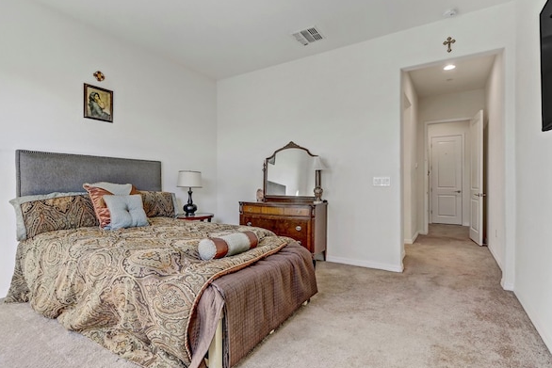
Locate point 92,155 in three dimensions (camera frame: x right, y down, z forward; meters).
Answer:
(-2.08, -0.32, 3.27)

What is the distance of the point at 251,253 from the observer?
6.65 feet

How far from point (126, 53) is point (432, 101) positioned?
5.52 metres

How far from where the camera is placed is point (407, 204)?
490cm

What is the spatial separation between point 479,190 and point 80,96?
576 centimetres

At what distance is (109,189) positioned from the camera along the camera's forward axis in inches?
118

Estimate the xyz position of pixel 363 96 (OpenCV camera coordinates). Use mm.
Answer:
(1126, -1128, 3741)

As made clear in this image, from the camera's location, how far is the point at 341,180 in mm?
3900

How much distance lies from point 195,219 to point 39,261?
70.3 inches

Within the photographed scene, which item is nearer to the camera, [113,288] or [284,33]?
[113,288]

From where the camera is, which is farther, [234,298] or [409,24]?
[409,24]

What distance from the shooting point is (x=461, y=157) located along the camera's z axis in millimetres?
6560

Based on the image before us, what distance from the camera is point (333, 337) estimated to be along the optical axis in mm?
1925

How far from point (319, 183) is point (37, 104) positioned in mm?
3263

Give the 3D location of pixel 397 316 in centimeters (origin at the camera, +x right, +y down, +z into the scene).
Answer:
(95, 104, 224)

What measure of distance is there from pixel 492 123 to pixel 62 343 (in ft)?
18.2

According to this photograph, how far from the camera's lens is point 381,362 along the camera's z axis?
65.1 inches

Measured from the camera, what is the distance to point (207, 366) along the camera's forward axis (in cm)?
152

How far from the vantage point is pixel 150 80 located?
3.95 m

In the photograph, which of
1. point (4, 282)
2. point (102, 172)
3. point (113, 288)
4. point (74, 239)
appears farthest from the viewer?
point (102, 172)

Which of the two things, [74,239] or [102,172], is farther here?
[102,172]

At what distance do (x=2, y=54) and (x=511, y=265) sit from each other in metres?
5.19

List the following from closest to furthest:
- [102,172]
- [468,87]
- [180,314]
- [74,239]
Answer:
[180,314] → [74,239] → [102,172] → [468,87]
